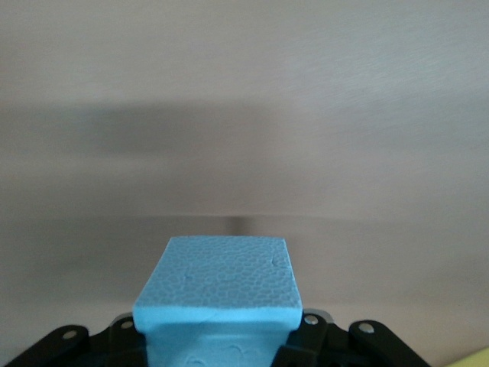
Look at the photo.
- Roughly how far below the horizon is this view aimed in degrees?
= 75
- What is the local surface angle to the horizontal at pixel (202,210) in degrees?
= 0
